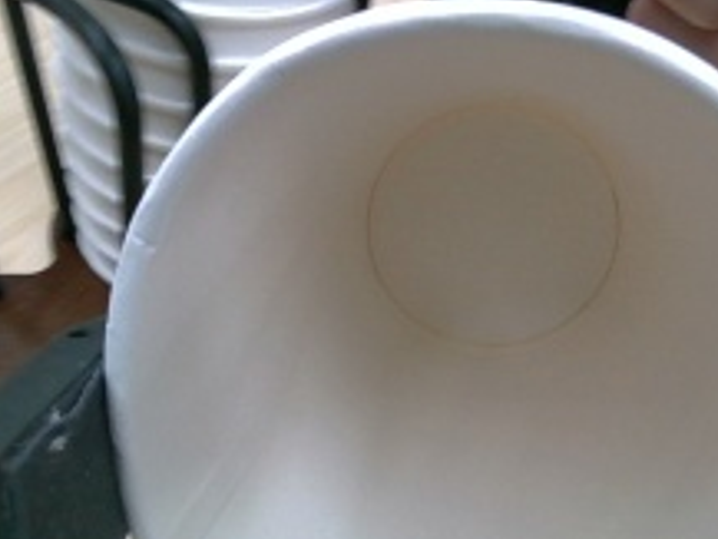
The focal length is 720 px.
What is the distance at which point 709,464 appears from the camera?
0.270ft

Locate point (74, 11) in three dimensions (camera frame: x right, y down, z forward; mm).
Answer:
(-62, -56, 160)

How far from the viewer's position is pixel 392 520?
0.096 m

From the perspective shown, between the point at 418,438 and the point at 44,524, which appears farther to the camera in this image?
the point at 418,438

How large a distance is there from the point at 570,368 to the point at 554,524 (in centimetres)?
3.2

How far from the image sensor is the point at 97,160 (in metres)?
0.222

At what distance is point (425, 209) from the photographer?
0.437 ft

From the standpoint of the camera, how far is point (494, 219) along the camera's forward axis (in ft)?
0.434

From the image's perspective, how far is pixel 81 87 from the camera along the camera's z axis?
0.688 feet

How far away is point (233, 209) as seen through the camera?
8.0 cm

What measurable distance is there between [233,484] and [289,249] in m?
0.031

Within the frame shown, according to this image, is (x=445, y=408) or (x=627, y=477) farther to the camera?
(x=445, y=408)

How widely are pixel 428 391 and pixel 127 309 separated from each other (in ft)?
0.207

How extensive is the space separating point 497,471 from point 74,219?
21.1cm

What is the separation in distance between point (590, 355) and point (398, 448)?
3.7cm

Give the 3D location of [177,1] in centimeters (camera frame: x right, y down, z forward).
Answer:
(-4.5, -6.6, 18.1)

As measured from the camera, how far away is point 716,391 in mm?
84

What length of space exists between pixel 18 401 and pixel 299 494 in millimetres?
39

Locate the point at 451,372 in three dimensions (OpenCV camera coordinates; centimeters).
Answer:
(1.7, 1.8, 12.8)

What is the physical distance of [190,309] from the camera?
8.0cm

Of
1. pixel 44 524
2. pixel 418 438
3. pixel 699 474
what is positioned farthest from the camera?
pixel 418 438

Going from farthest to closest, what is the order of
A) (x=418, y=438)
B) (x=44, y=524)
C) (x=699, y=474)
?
(x=418, y=438) > (x=699, y=474) > (x=44, y=524)
